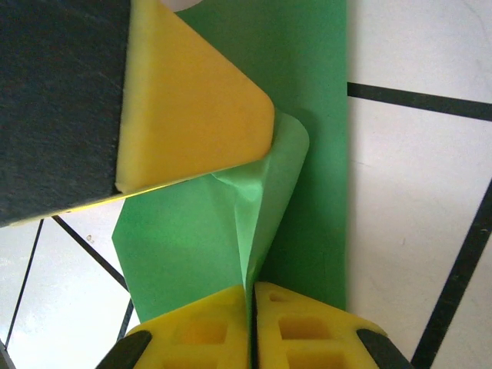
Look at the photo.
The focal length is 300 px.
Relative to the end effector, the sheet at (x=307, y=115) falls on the right.
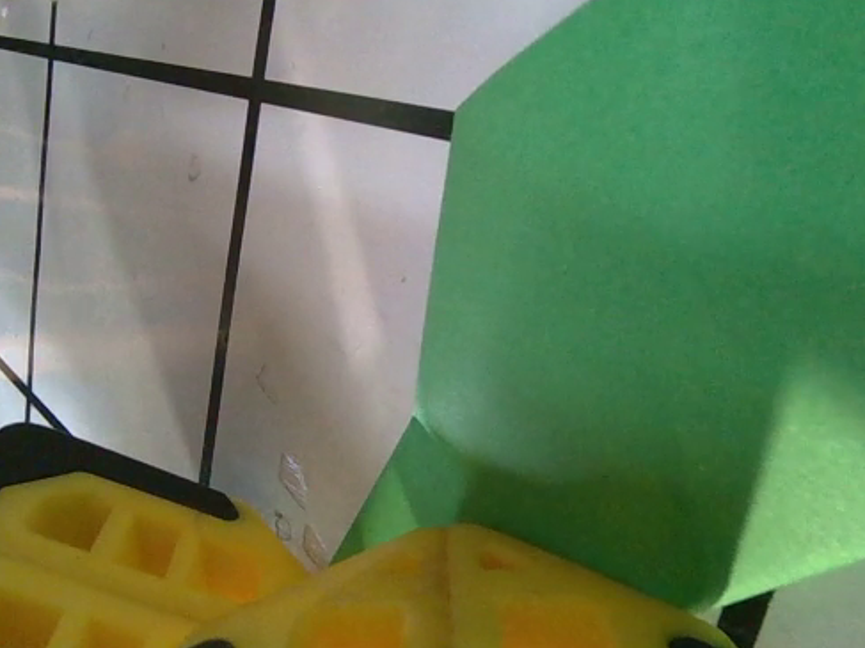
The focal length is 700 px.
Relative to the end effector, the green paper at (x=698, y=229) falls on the right.
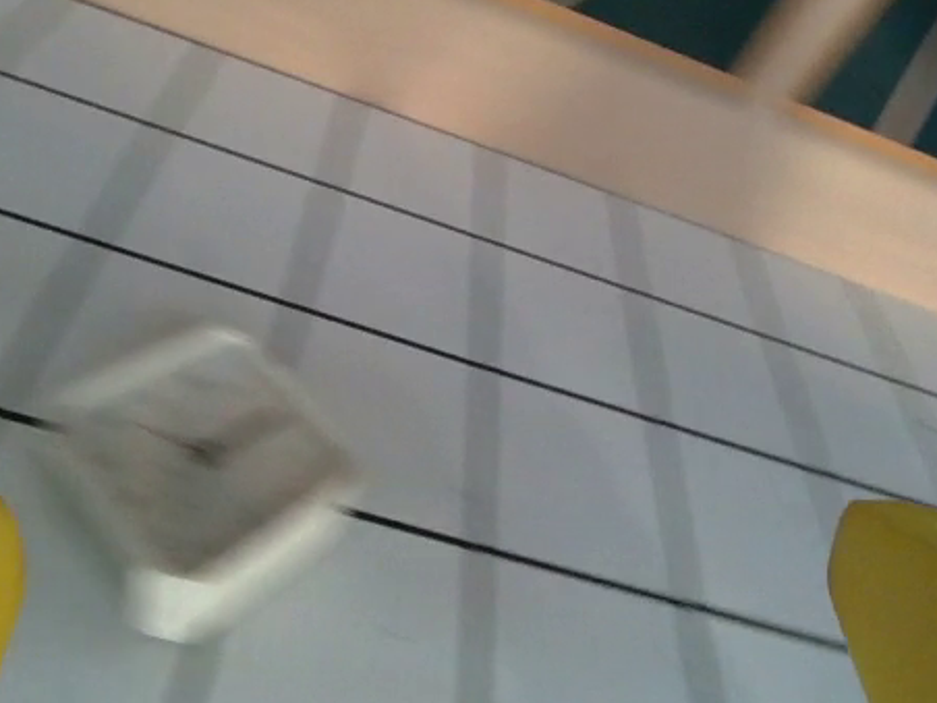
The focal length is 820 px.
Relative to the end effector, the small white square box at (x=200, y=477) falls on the left.
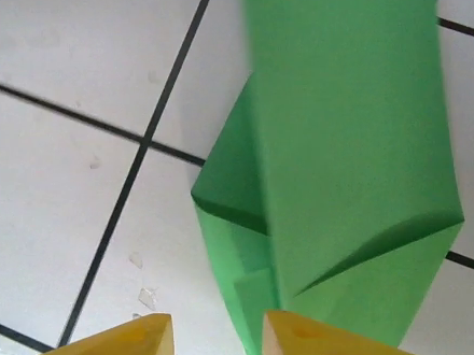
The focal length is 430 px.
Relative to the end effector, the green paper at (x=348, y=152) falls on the right.
